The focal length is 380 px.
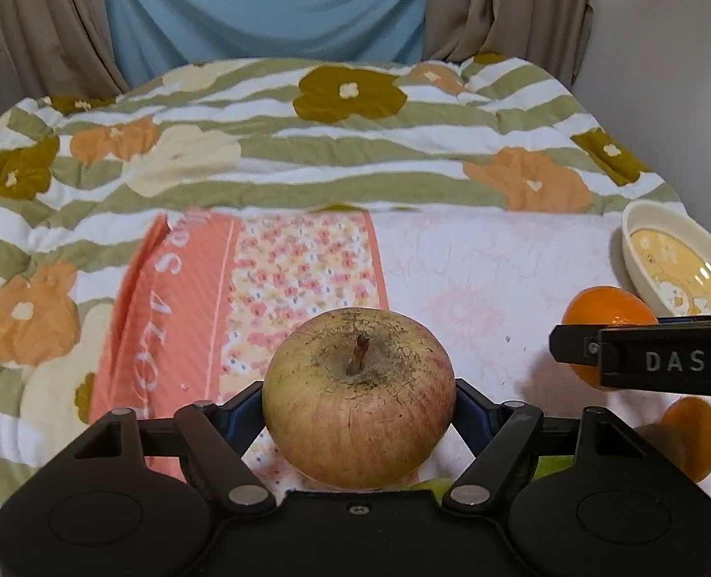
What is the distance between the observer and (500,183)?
652mm

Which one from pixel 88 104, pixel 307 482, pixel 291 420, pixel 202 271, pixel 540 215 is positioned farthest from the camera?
pixel 88 104

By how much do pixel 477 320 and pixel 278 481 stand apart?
0.526 feet

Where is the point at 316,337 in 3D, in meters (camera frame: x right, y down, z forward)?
(-0.014, 0.017, 0.129)

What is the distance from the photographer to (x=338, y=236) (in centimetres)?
29.1

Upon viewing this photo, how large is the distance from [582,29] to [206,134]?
4.442 feet

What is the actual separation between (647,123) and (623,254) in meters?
1.055

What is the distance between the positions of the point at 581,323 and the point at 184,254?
0.269 m

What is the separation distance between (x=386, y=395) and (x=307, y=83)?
911 millimetres

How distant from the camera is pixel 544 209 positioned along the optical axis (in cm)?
62.0

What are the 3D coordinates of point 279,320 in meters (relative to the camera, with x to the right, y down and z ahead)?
(-0.049, 0.021, 0.239)

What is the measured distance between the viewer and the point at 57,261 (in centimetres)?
52.3

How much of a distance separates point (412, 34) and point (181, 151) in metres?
1.024

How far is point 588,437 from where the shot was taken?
0.240 ft

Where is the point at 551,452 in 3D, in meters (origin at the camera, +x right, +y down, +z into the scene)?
(0.053, 0.045, 0.086)

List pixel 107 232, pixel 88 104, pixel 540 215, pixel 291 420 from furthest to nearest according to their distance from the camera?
pixel 88 104 → pixel 107 232 → pixel 540 215 → pixel 291 420

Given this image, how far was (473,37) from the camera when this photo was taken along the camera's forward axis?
968 mm

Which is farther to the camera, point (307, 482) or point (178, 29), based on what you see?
point (178, 29)

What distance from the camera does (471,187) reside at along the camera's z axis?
2.066 ft

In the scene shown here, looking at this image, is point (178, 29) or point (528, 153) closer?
point (528, 153)

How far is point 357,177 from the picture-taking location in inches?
25.30

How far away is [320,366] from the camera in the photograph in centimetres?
11.9
